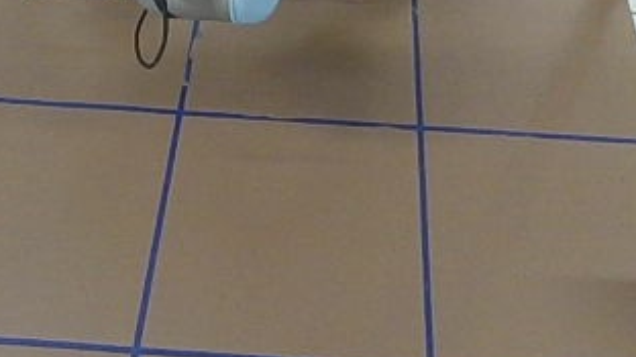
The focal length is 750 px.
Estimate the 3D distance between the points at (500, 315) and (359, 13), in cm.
60.5
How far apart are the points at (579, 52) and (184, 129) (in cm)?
70.9
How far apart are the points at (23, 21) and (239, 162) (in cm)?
50.7
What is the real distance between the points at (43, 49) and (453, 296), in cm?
81.4
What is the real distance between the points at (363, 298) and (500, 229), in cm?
24.1
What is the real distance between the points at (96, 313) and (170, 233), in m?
0.155
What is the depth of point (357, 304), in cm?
105.9
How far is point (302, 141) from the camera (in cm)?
122.3
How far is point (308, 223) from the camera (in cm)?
113.9
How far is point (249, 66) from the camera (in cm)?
131.2
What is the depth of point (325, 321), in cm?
104.6
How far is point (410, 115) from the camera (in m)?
1.257
